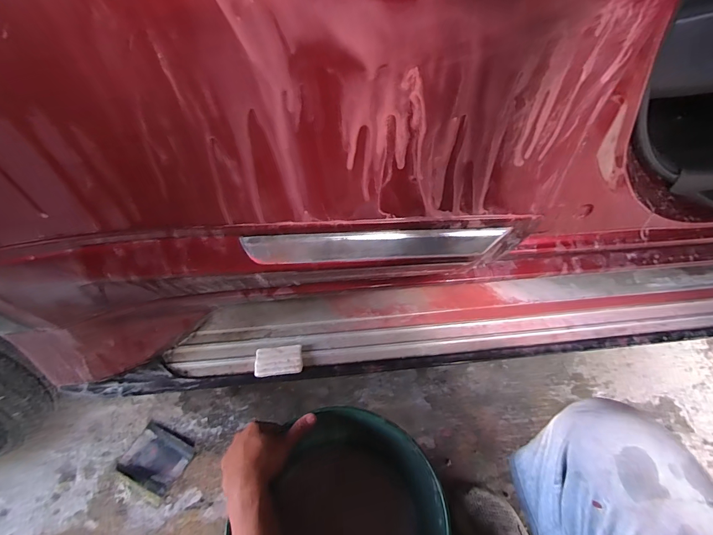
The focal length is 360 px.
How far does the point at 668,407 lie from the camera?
93.4cm

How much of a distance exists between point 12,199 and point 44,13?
0.17 meters

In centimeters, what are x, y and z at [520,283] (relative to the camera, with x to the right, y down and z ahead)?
(32.8, 3.3, 73.2)

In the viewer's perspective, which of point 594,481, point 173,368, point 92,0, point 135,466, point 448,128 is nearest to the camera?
point 92,0

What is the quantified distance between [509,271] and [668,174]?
30.5cm

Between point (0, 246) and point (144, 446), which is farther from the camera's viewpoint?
point (144, 446)

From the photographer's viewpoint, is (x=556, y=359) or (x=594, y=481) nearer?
(x=594, y=481)

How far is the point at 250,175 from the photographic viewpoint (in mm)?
341

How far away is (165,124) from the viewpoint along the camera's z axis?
0.966 ft

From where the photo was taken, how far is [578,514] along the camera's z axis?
16.60 inches

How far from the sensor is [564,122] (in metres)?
0.34

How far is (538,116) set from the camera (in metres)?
0.33

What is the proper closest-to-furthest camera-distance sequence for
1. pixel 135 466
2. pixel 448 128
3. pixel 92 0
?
pixel 92 0 → pixel 448 128 → pixel 135 466

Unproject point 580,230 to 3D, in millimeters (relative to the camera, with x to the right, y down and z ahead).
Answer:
(346, -58, 562)

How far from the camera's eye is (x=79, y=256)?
0.37 metres

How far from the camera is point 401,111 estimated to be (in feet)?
1.01

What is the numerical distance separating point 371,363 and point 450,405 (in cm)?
42.0

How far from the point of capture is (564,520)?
0.44 meters

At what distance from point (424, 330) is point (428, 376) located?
0.36 metres

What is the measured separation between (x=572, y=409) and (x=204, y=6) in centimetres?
56.2

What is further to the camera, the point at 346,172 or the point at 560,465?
the point at 560,465

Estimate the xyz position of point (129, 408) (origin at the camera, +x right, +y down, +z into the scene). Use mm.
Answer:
(-577, 358, 926)

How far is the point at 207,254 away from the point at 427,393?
28.71 inches
